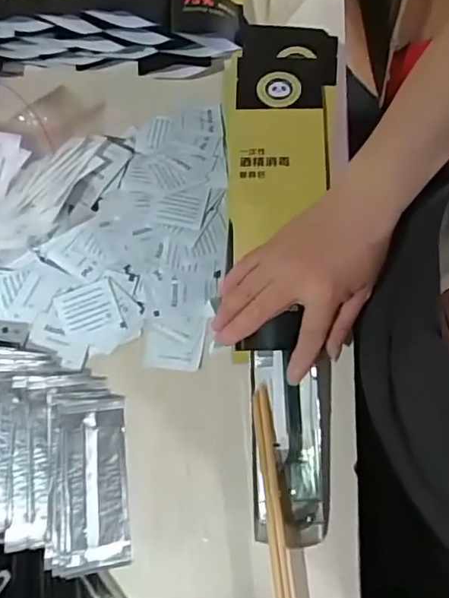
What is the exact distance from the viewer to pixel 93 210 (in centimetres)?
49.9

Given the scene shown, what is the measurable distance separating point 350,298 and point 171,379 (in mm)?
178

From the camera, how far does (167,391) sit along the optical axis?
475 millimetres

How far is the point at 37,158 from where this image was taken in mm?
525

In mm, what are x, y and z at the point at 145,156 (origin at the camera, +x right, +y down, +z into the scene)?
(-79, -144, 518)

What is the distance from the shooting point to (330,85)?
477mm

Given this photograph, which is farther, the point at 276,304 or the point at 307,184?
the point at 307,184

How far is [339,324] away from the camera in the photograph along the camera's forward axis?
1.337 feet

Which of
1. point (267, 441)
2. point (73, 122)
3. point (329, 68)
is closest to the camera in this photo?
point (267, 441)

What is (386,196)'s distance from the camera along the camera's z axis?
389 mm

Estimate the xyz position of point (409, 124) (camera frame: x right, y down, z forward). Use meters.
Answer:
(0.142, -0.134, 0.388)

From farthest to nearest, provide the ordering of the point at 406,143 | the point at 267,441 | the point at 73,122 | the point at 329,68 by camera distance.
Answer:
1. the point at 73,122
2. the point at 329,68
3. the point at 267,441
4. the point at 406,143

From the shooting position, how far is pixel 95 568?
1.426 feet

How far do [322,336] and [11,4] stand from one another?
0.44m

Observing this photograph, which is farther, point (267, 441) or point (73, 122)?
point (73, 122)

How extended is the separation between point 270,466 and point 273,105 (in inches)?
12.14

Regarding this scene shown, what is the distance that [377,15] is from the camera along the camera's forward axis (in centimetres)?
99.5

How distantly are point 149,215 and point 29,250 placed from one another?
0.11 metres

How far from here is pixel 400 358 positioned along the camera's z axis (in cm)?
39.5

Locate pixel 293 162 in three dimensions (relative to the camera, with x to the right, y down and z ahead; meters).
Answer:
(0.061, -0.120, 0.450)

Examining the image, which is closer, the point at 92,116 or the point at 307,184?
the point at 307,184

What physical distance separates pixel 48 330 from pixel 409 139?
34.1 cm

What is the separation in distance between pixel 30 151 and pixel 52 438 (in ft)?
0.90
